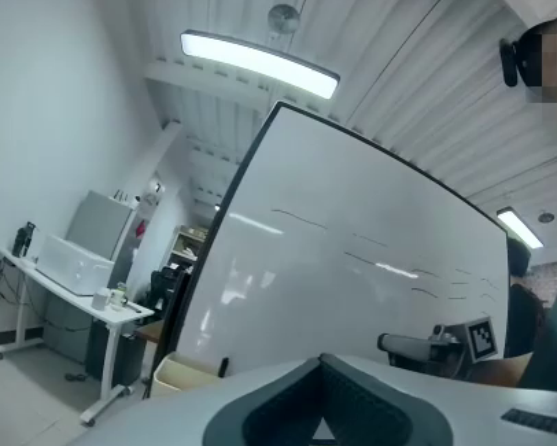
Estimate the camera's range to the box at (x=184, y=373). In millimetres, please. 318mm.
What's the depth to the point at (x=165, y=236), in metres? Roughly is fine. 3.15m.
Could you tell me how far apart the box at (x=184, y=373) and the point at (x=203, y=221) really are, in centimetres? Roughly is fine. 350cm.
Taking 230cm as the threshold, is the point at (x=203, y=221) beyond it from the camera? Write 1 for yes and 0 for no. 1
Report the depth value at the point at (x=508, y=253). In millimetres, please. 577mm.
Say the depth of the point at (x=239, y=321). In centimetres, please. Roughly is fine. 41cm.
